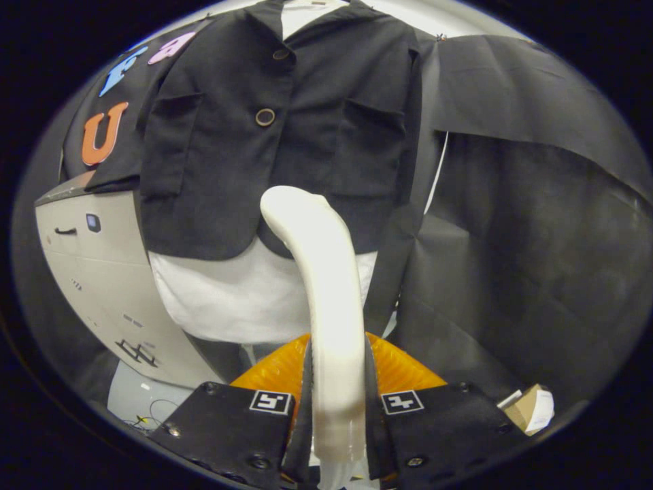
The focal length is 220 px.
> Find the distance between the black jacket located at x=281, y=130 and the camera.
213 mm.
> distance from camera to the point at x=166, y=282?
233 mm.
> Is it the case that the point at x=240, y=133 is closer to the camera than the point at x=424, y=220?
Yes.
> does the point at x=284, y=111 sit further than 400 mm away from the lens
No.
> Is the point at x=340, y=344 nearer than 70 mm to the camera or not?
No.
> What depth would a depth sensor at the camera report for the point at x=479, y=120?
441 mm.
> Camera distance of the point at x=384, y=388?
71 mm.
